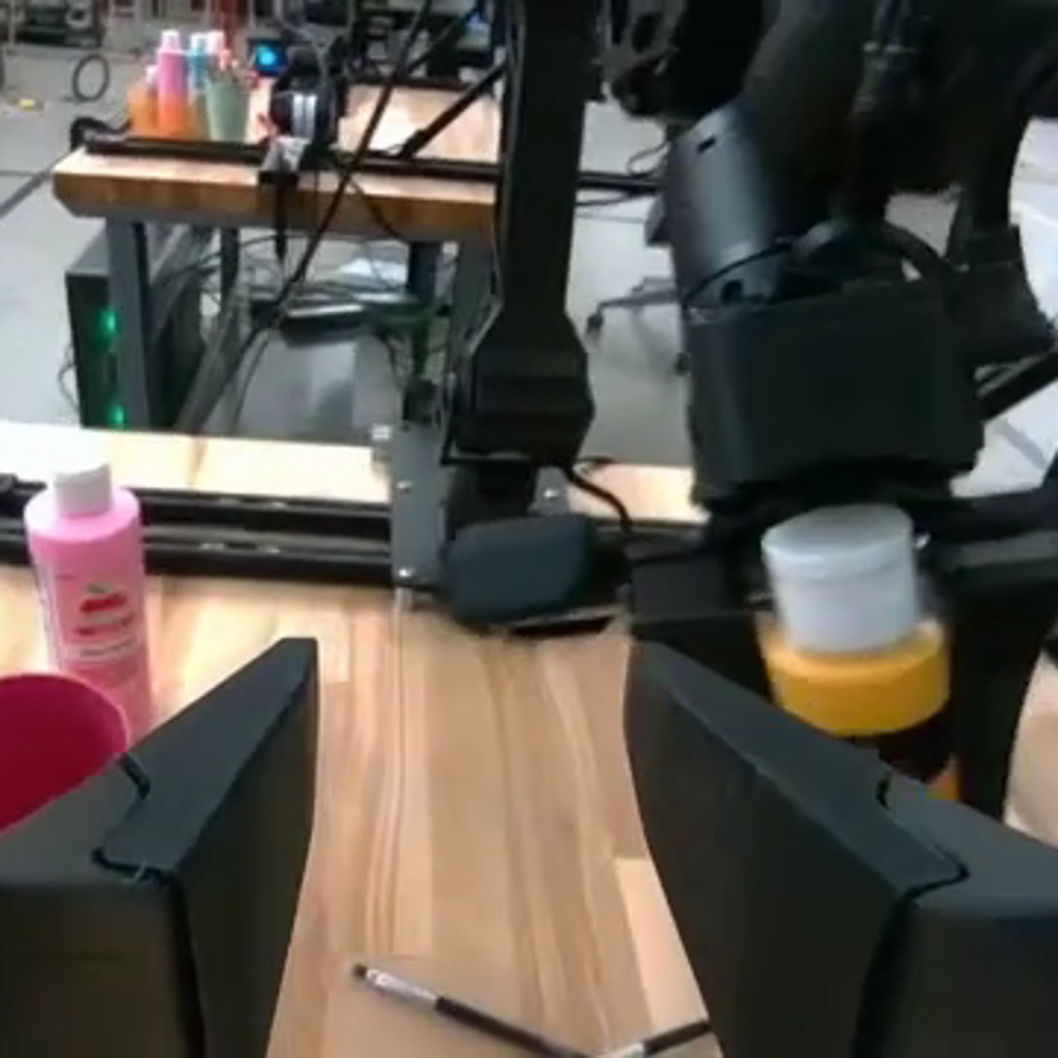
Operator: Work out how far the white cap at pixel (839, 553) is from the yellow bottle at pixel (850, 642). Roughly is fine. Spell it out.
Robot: Two centimetres.
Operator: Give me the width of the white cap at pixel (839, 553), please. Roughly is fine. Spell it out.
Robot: Three centimetres.
